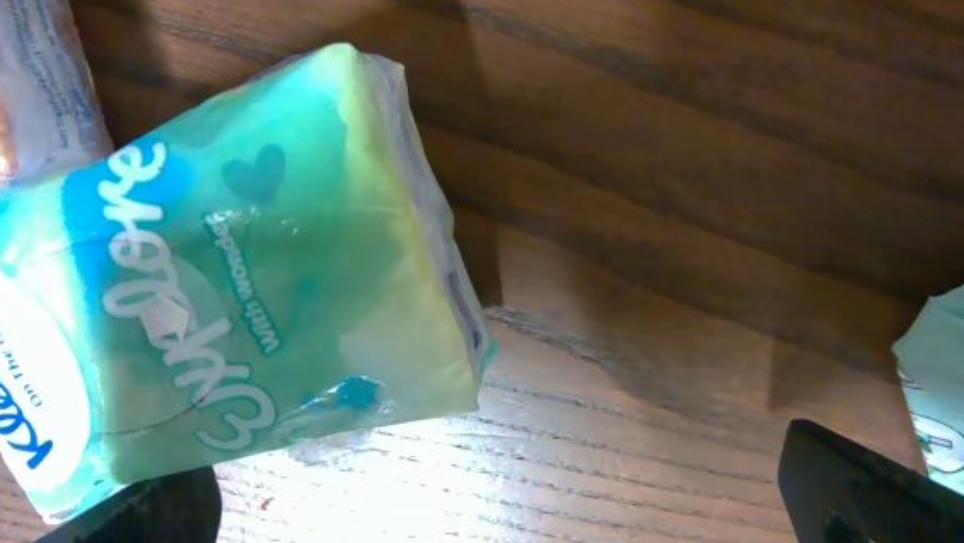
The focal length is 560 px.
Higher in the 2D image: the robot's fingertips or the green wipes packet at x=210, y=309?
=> The green wipes packet at x=210, y=309
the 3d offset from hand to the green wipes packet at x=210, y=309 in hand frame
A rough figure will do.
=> Left 0.03 metres, then up 0.04 metres, then back 0.01 metres
